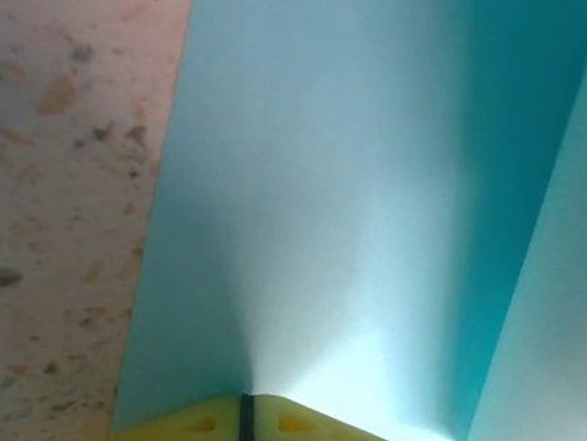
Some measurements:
What distance is there between the paper @ (350,168) and pixel (329,193)? Answer: 5 mm.
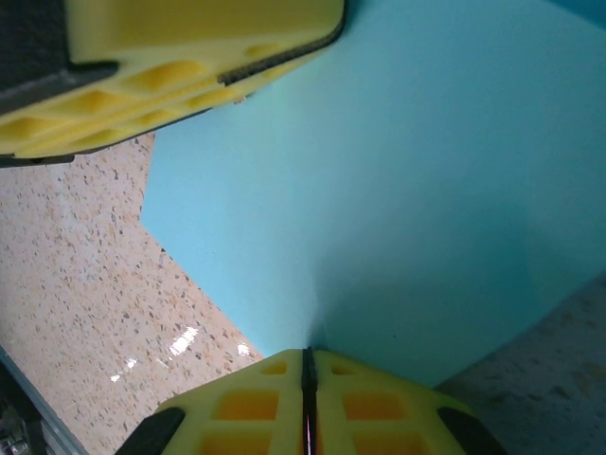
What distance is there between pixel (283,63) and the paper @ (407,190)? Answer: 32 mm.
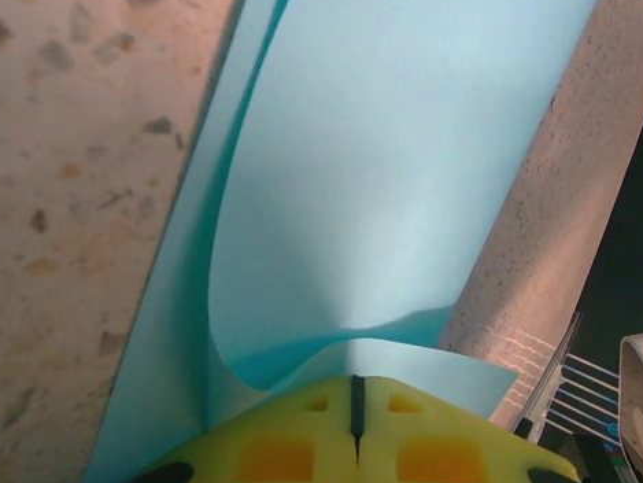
What distance is there between pixel (373,295) and the sheet @ (379,129)? Answer: 31 mm.
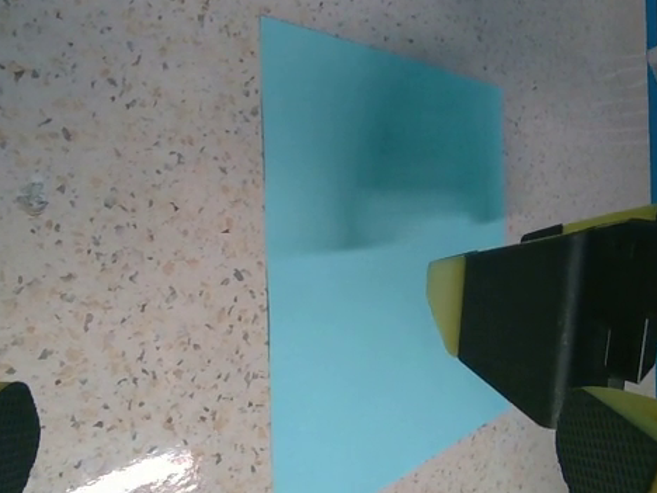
What distance is there between the sheet @ (372,297) and pixel (236,159)? Answer: 94 mm.
